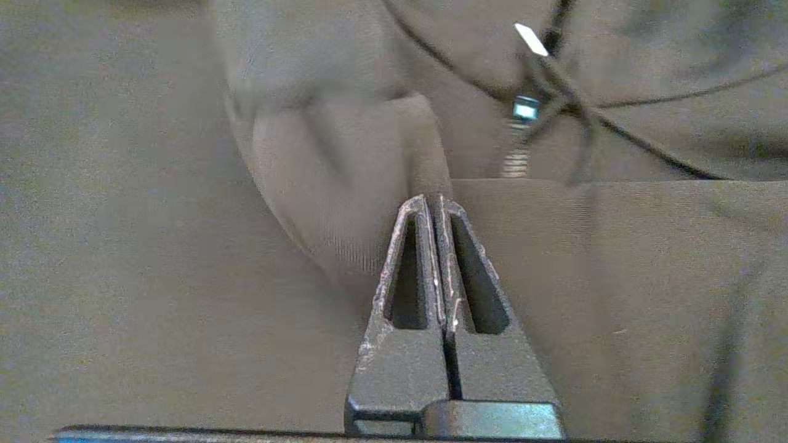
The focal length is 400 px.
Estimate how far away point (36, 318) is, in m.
0.18
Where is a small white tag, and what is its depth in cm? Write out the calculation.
Pixel: (529, 38)
Opposite edges: (518, 22), (543, 57)
Size in pixels = sqrt((543 - 518)**2 + (57 - 22)**2) = 43 px
True size ~ 2.4 cm
Depth = focal length * true size / size in pixels = 400 * 2.4 / 43 = 22.3 cm
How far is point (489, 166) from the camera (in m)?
0.21
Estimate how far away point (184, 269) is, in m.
0.19
